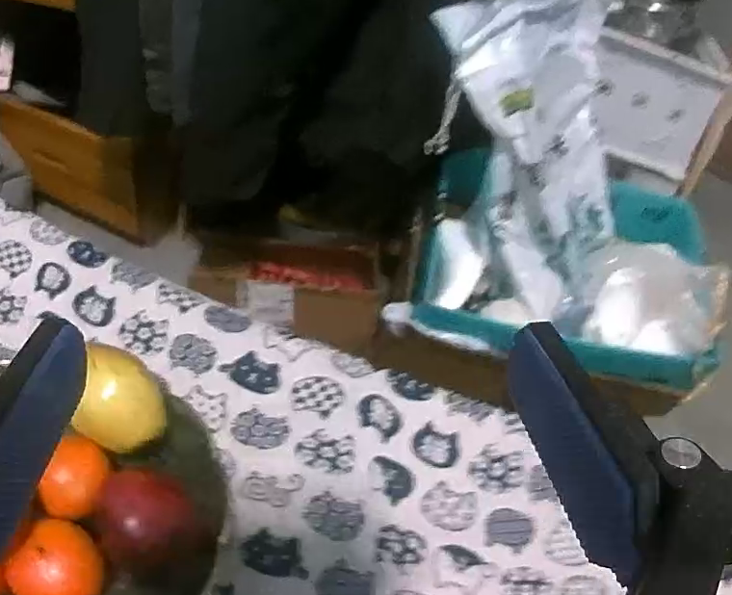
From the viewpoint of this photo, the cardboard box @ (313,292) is 824 mm away.
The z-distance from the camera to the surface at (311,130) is 694 mm.
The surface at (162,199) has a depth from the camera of 961 mm.
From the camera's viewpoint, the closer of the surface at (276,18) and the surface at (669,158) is the surface at (276,18).
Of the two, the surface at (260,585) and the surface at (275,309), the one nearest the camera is the surface at (260,585).
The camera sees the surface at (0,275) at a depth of 475 mm.
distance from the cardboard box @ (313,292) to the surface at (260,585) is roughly 516 mm
